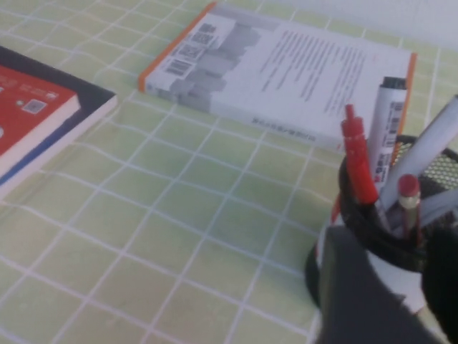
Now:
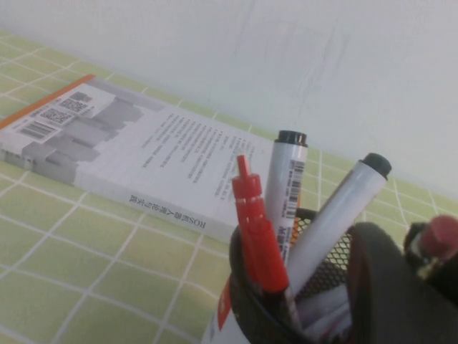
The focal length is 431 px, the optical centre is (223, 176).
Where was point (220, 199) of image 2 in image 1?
[329, 115]
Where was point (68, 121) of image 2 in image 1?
[200, 55]
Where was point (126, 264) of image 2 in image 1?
[253, 174]
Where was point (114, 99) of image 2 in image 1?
[234, 25]
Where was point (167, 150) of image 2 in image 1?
[282, 71]
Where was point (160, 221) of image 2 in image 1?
[278, 137]
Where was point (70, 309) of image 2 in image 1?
[217, 207]
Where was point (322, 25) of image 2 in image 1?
out of view
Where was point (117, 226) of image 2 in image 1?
[244, 144]
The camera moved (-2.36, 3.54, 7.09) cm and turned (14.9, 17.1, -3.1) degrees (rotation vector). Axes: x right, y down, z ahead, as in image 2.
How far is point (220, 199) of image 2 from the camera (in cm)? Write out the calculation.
Same point in image 1: (329, 115)
Lens distortion: small
Corrected for the turn = (329, 115) rotated by (-14.9, -17.1, 3.1) degrees = (198, 231)
Parallax in y = 231 - 199 = 32 px
Pixels from centre = 231 - 176 = 55 px
Depth = (focal length × move down - pixels from centre × move ahead) / parallax = (431 × 3.54 - 55 × 7.09) / 32 = (1525.74 - 389.95) / 32 = 1135.79 / 32 = 35.5 cm
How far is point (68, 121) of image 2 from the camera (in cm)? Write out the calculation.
Same point in image 1: (200, 55)
Lens distortion: small
Corrected for the turn = (200, 55) rotated by (-14.9, -17.1, 3.1) degrees = (72, 163)
Parallax in y = 163 - 121 = 42 px
Pixels from centre = 163 - 176 = -13 px
Depth = (focal length × move down - pixels from centre × move ahead) / parallax = (431 × 3.54 - (-13) × 7.09) / 42 = (1525.74 - (-92.17)) / 42 = 1617.91 / 42 = 38.5 cm
